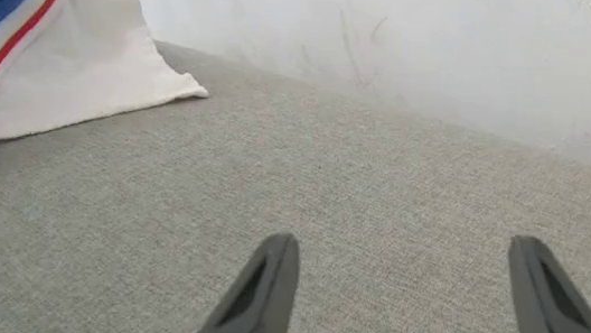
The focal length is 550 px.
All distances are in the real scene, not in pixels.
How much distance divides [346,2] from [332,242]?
0.334 metres

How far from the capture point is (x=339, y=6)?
514 mm

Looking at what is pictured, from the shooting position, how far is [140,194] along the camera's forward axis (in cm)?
27.1

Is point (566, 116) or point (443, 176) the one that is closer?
point (443, 176)

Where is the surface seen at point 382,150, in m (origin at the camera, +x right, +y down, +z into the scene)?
(0.045, -0.009, 0.289)

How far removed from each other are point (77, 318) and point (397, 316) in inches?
4.36

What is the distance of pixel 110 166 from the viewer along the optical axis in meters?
0.299

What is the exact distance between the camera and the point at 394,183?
10.13 inches

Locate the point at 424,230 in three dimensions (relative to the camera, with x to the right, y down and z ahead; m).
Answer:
(0.052, 0.026, 0.222)

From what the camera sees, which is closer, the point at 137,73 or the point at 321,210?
the point at 321,210

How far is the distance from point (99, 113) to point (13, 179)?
2.92 inches

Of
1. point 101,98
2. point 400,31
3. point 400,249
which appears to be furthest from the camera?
point 400,31

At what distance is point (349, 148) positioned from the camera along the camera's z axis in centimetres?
29.4

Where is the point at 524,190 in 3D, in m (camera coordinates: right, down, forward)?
(0.104, 0.010, 0.241)

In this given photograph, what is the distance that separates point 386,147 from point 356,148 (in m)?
0.016

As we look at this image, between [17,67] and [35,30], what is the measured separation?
2.7 cm

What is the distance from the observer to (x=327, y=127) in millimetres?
322

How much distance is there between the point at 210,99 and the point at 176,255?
166 mm

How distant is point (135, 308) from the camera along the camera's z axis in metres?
0.205

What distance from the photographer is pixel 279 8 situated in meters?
0.575

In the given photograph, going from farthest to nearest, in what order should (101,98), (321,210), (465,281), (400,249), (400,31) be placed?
(400,31)
(101,98)
(321,210)
(400,249)
(465,281)

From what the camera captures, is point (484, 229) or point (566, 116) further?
point (566, 116)

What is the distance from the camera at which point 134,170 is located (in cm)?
29.2
